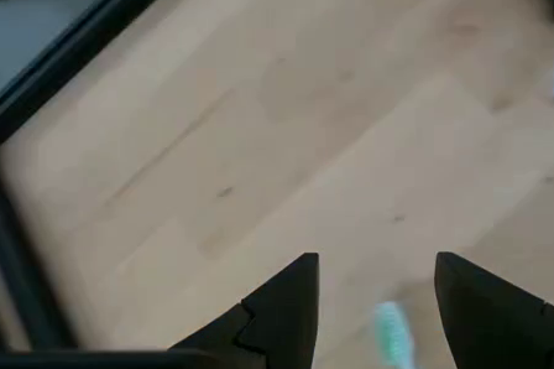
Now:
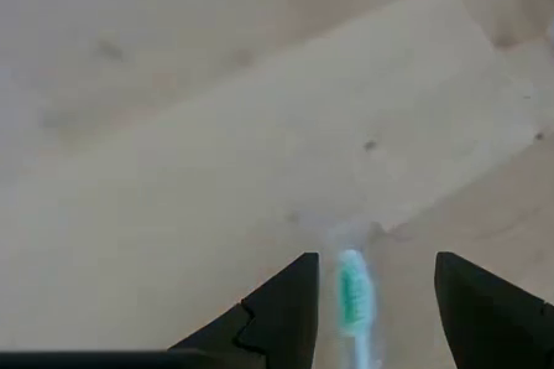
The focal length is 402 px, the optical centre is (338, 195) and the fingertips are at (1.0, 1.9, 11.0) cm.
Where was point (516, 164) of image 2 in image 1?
[525, 208]
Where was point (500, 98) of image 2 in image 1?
[502, 155]
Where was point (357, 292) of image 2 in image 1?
[395, 333]
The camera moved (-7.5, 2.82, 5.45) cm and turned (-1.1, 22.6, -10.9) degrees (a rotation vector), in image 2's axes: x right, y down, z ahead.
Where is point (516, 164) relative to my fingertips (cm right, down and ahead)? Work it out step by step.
Match in image 1: (525, 208)
Lens distortion: small
With the camera's turn undone = (525, 208) rotated by (1.1, -22.6, 10.9) degrees = (351, 217)
Parallax in x = 351 - 516 = -165 px
Pixels from centre = 351 - 338 = 13 px
Depth = (focal length · move right - pixels from centre · move ahead) / parallax = (402 · (-7.5) - 13 · 5.45) / (-165) = (-3015 - 70.85) / (-165) = -3085.85 / (-165) = 18.7 cm
Right of the camera = (x - centre x) · depth / focal length = (516 - 338) · 18.7 / 402 = 8.3 cm
Down from the camera = (y - centre y) · depth / focal length = (164 - 195) · 18.7 / 402 = -1.4 cm
Offset = (right, down, depth) - fingertips = (8.3, -1.4, 18.7) - (1.0, 1.9, 11.0) = (7.3, -3.3, 7.7) cm
Between the fingers? no
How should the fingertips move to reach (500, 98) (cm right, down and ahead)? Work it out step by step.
Match in image 1: (502, 155)
Lens distortion: small
With the camera's turn undone = (502, 155) rotated by (1.1, -22.6, 10.9) degrees = (341, 165)
Parallax in x = 341 - 500 = -159 px
Pixels from centre = 341 - 338 = 3 px
Depth = (focal length · move right - pixels from centre · move ahead) / parallax = (402 · (-7.5) - 3 · 5.45) / (-159) = (-3015 - 16.35) / (-159) = -3031.35 / (-159) = 19.1 cm
Right of the camera = (x - centre x) · depth / focal length = (500 - 338) · 19.1 / 402 = 7.7 cm
Down from the camera = (y - centre y) · depth / focal length = (98 - 195) · 19.1 / 402 = -4.6 cm
Offset = (right, down, depth) - fingertips = (7.7, -4.6, 19.1) - (1.0, 1.9, 11.0) = (6.7, -6.5, 8.1) cm
Between the fingers? no
